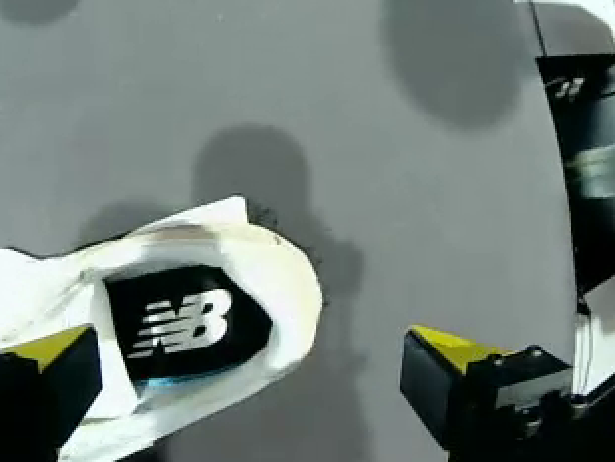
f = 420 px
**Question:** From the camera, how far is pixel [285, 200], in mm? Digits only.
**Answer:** 257

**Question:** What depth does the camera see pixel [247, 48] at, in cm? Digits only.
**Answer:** 24.6

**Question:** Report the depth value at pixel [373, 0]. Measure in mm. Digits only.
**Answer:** 266

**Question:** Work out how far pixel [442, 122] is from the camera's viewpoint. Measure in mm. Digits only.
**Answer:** 281

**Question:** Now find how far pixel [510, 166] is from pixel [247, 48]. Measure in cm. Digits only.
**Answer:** 21.3

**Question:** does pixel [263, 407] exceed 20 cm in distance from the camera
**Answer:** Yes.

